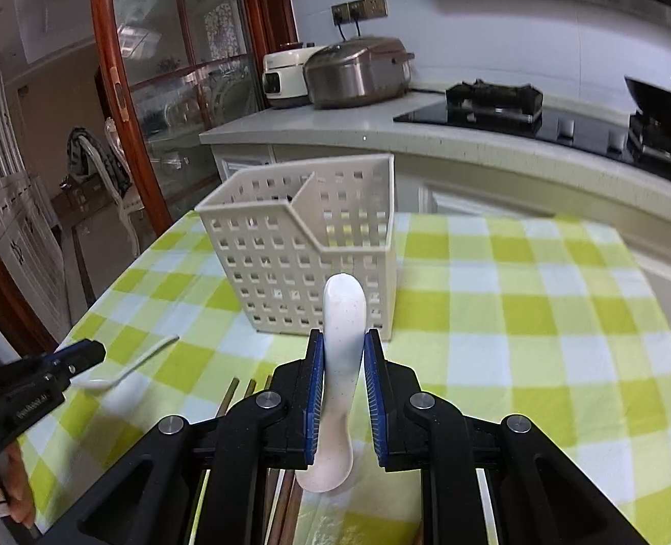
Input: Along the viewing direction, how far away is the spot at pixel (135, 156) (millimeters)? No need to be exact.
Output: ~925mm
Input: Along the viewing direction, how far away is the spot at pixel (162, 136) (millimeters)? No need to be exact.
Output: ~1015mm
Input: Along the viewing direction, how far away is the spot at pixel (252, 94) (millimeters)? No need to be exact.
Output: ~1286mm
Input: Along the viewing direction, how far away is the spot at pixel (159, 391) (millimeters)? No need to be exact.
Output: ~268mm
